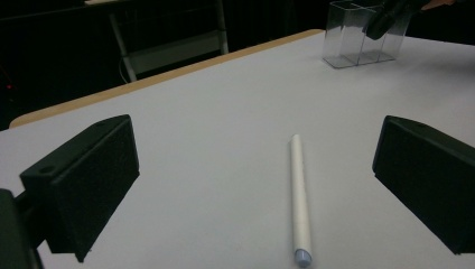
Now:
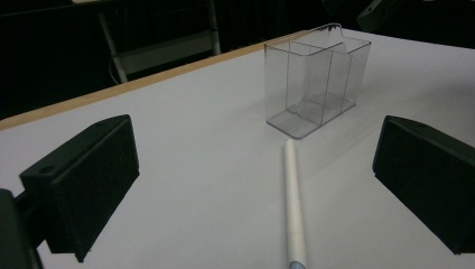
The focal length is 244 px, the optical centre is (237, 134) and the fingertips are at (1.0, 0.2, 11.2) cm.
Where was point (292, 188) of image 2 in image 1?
[298, 181]
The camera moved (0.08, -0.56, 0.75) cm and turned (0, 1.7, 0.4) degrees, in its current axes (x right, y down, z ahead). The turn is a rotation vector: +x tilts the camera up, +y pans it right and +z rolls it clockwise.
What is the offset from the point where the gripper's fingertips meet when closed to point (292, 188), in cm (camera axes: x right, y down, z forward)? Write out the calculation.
Match in image 1: (298, 181)
Lens distortion: small
Without the rotation = (298, 181) rotated by (0, -1.7, -0.4) degrees = (291, 180)
Shift in y = 180 - 188 = -8 px, too small to triangulate
Depth by eye ≈ 22.1 cm
Right of the camera = (x - centre x) × depth / focal length = (292 - 237) × 22.1 / 244 = 5.0 cm
Down from the camera = (y - centre y) × depth / focal length = (188 - 134) × 22.1 / 244 = 4.9 cm
From the fingertips = (right, down, depth) - fingertips = (5.0, 4.9, 22.1) - (1.0, 0.2, 11.2) = (4.0, 4.7, 10.9) cm
Would the fingertips close on that exact spot? no
